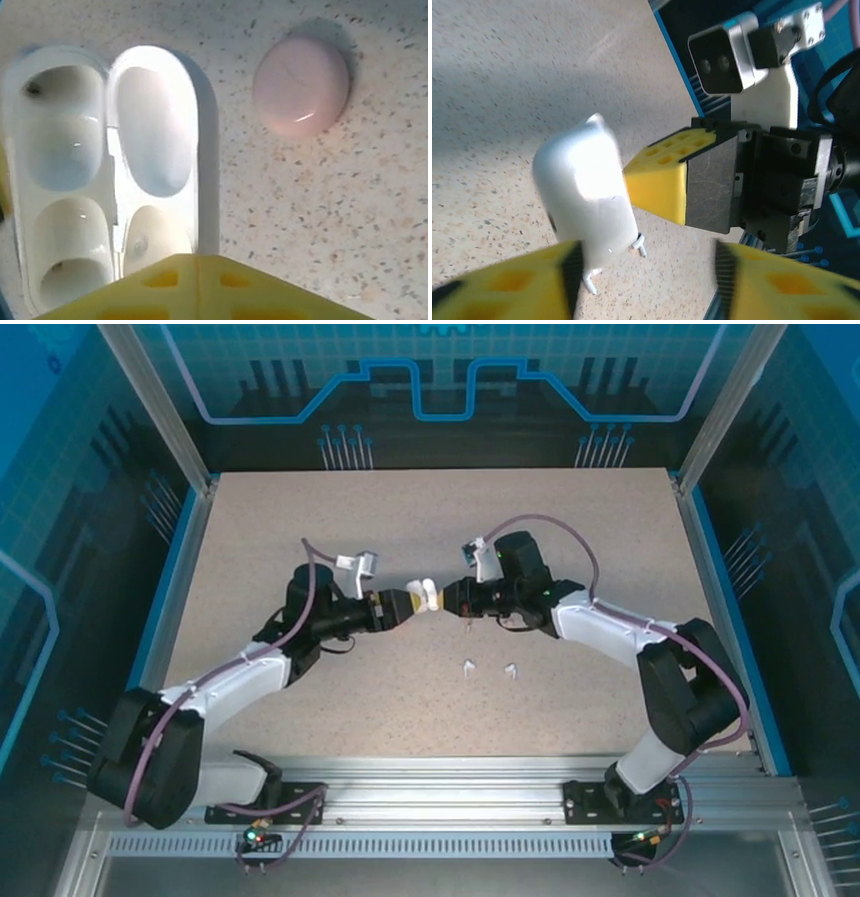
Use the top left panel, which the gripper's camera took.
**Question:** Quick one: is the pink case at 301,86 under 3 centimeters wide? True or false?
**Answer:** false

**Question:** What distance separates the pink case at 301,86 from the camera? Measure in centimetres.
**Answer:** 22.3

